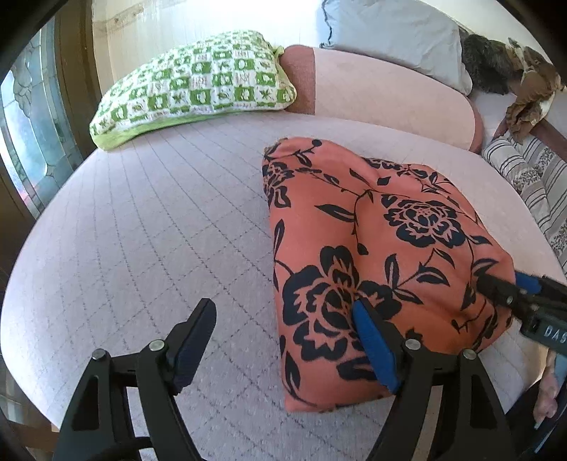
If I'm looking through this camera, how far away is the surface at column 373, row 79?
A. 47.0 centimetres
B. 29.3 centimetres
A.
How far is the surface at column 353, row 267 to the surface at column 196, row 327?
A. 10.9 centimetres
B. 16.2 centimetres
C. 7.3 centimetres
A.
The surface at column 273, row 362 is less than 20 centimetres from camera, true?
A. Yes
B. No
A.
